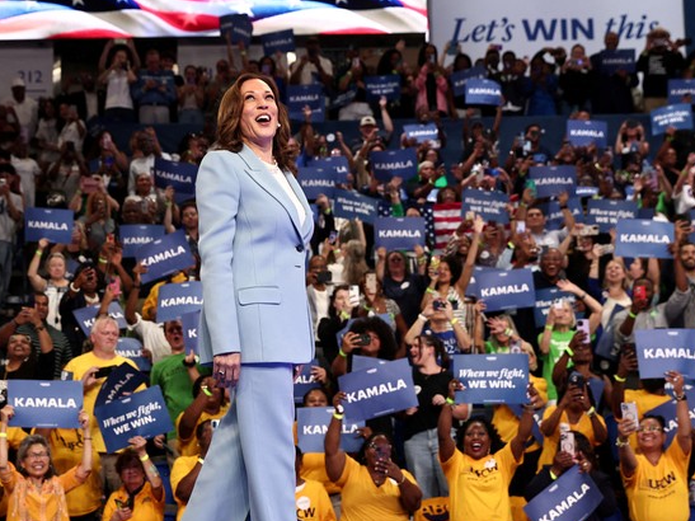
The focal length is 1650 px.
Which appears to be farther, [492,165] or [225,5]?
[225,5]

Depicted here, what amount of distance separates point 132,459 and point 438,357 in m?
2.15

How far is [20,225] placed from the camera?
1419cm

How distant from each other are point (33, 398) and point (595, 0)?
1344 centimetres

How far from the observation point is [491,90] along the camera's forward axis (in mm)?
17068

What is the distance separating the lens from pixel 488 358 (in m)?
9.53

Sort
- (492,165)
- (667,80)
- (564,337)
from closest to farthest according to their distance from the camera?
(564,337) → (492,165) → (667,80)

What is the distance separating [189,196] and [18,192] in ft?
4.93

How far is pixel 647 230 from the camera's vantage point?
38.9 feet

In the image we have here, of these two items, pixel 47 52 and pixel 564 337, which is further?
pixel 47 52

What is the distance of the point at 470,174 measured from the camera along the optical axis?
15.0 metres

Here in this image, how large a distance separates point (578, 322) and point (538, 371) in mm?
474

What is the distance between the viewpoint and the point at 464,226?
12711 millimetres

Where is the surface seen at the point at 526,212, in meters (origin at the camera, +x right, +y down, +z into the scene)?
(1.42, -0.38, 13.13)

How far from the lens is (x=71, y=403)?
904 cm

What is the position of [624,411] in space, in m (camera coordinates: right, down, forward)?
(1.48, 0.81, 8.89)

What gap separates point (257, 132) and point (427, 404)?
5.12 metres

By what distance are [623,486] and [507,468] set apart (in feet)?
2.41

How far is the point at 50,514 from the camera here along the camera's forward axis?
880 centimetres

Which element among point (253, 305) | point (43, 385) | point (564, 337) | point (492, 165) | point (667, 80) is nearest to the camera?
point (253, 305)

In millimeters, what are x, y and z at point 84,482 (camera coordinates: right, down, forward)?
(-1490, 1257, 9318)

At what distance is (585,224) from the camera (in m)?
13.4

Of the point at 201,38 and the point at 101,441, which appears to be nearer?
the point at 101,441
